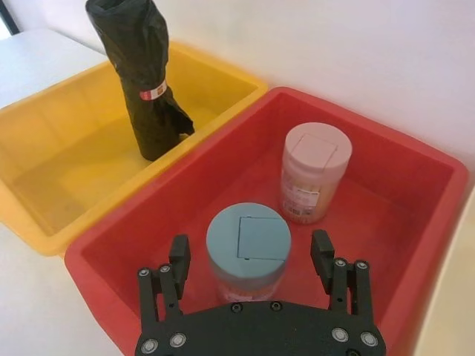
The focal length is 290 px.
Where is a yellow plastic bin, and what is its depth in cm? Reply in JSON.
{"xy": [67, 147], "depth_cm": 33.4}
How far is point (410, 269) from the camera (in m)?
0.17
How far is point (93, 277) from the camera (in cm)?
17.0
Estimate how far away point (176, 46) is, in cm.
35.5
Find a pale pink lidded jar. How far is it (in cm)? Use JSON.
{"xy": [314, 172], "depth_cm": 20.9}
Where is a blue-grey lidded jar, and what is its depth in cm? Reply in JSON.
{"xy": [248, 249], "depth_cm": 16.3}
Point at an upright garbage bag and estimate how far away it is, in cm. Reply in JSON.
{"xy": [140, 84], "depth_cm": 24.3}
